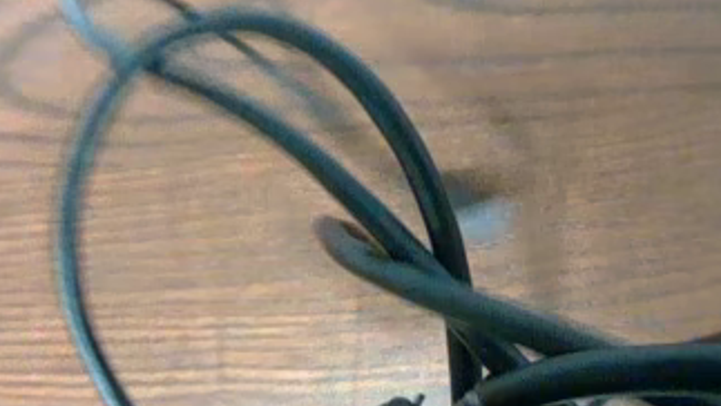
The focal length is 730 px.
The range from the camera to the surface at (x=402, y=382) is 12.5 in.
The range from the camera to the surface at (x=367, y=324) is 12.8 in.
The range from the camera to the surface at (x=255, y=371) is 13.4 in.
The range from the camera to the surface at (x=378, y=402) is 12.6 in.
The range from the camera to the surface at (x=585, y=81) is 12.0 in.
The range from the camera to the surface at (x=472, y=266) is 12.4 in.
